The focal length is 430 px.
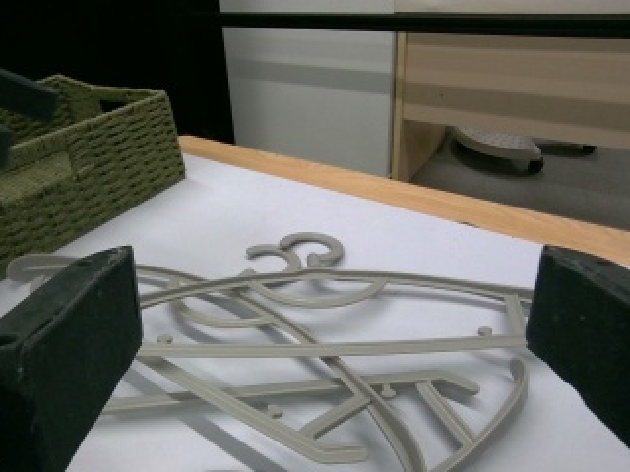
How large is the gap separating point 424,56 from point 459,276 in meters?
1.212

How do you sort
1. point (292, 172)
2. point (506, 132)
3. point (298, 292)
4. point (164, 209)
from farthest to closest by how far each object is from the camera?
point (506, 132) → point (292, 172) → point (164, 209) → point (298, 292)

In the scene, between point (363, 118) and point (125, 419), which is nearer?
point (125, 419)

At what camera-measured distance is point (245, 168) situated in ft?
2.125

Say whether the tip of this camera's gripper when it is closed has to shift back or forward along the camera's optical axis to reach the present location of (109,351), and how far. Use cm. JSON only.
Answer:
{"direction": "back", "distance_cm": 3.7}

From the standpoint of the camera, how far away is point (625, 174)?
1.761 metres

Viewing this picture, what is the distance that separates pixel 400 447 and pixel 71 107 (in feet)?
2.233

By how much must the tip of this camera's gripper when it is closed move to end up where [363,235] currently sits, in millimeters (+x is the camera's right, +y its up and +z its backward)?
(47, 8, -343)

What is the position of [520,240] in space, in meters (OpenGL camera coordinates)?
(0.203, -0.005, -0.432)

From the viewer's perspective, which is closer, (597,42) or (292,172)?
(292,172)

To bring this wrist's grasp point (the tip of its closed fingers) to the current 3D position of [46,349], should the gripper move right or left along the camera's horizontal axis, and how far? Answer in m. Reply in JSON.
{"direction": "left", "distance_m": 0.042}

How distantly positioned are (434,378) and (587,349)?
0.743ft

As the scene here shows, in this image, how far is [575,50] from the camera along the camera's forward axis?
119.3 centimetres

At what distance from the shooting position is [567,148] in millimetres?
1957

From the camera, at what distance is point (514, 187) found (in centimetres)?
172.3

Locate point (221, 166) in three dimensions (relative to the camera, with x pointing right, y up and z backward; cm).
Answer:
(-13.7, 10.2, -62.0)

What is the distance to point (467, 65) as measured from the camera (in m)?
1.356

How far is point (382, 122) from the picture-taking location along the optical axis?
1.579 m

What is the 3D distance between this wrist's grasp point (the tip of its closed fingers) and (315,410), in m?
0.208

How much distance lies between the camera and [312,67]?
1.596 metres

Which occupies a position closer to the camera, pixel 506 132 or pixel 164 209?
pixel 164 209

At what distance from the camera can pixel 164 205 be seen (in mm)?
533

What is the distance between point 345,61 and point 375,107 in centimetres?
19.1

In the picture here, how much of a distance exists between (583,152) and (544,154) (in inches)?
6.80

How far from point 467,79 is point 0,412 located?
1.516 metres

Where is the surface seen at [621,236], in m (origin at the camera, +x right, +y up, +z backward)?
(0.318, -0.001, -0.458)

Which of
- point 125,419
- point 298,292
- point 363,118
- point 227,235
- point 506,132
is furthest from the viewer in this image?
point 363,118
